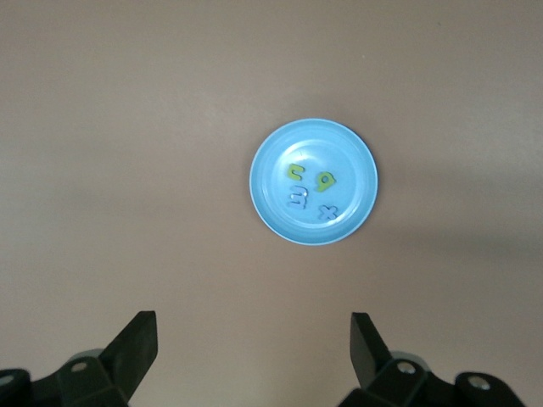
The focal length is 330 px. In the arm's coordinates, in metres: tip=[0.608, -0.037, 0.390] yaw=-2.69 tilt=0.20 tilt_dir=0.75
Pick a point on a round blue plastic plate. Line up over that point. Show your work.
Round blue plastic plate: at (314, 171)
Where the gripper would land: (312, 210)
Offset right in the picture ≈ 0.003 m
Offset up in the picture ≈ 0.064 m
Picture right, in the arm's axes = (cos(yaw), sin(yaw)) = (cos(-2.69), sin(-2.69)) = (-0.900, -0.436)
Picture up, in the arm's axes = (-sin(yaw), cos(yaw)) = (0.436, -0.900)
Move = offset right · picture right + offset up · picture up = 0.003 · (-0.900, -0.436) + 0.064 · (0.436, -0.900) = (0.025, -0.059) m
Goal = tip + move = (0.608, -0.037) + (0.025, -0.059) = (0.633, -0.096) m
Distance to move = √(0.025² + (-0.059)²) = 0.064 m
Lined up to begin with (within 0.02 m)? 0.064 ≥ 0.02, so no
